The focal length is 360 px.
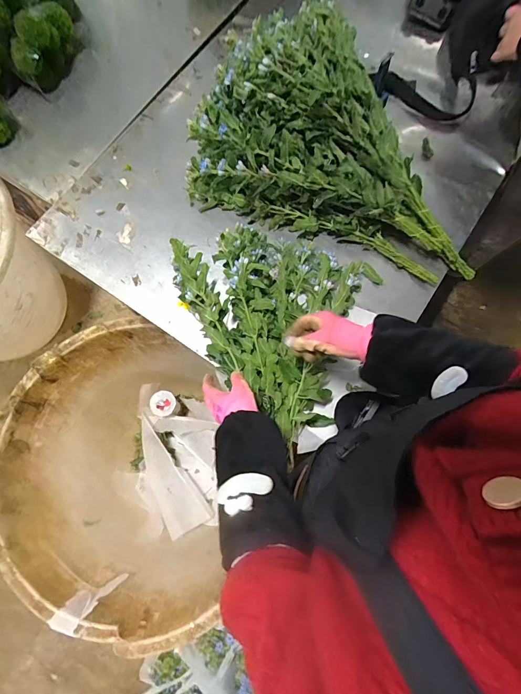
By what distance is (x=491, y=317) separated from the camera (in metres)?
1.564

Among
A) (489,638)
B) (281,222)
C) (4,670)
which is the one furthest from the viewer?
(4,670)

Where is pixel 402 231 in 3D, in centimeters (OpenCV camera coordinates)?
(29.3, -23.7, 73.2)

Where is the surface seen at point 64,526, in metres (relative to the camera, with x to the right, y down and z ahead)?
(-0.542, 0.497, 0.982)

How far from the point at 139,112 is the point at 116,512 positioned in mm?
1188

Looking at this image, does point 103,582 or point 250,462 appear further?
point 103,582

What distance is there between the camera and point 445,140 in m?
0.831

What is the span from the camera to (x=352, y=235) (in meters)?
0.747

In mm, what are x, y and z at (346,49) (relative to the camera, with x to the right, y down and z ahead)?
(164, -568, 678)

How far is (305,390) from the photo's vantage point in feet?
2.041

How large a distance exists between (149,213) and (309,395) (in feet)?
1.716

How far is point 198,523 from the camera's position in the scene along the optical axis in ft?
3.968

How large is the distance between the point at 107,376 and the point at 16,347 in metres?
0.435

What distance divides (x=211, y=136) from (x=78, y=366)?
68.5 cm

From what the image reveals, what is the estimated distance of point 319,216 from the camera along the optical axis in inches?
28.86

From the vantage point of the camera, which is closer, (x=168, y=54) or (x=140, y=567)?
(x=168, y=54)

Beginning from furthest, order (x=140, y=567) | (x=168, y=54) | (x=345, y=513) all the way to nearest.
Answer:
(x=140, y=567) → (x=168, y=54) → (x=345, y=513)

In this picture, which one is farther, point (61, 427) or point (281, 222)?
point (61, 427)

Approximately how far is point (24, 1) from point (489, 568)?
1246 millimetres

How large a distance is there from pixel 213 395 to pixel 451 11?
1.070 metres

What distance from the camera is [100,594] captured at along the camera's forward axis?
0.841 metres

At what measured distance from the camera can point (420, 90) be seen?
85.2 cm

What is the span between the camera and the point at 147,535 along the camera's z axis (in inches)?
46.63
